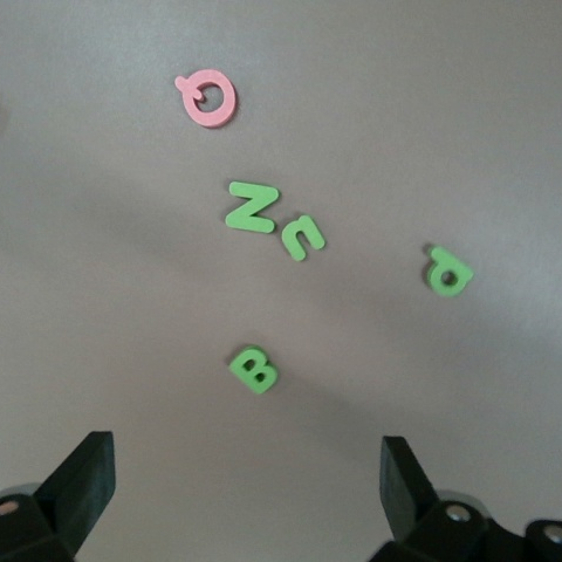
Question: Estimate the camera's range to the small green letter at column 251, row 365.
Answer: 12.7 in.

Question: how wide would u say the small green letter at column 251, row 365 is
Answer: 1.3 in.

